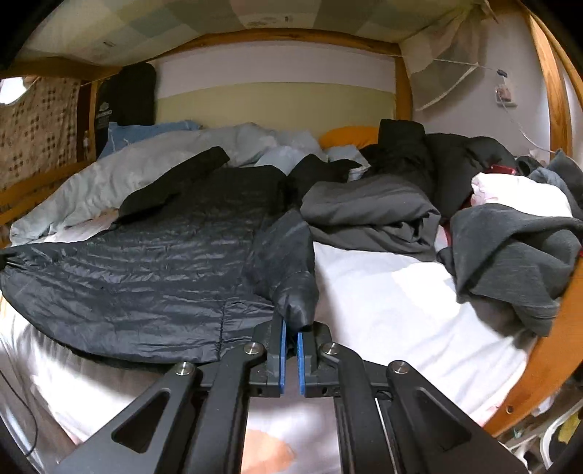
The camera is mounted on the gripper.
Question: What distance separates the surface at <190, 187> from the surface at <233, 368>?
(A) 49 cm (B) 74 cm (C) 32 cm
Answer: (B) 74 cm

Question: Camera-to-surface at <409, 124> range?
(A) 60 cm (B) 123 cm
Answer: (A) 60 cm

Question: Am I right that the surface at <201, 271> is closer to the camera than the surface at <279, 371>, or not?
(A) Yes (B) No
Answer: (B) No

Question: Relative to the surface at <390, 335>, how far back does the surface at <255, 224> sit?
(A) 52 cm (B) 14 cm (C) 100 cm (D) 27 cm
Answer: (D) 27 cm

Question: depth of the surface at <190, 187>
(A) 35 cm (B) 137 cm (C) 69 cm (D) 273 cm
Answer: (C) 69 cm

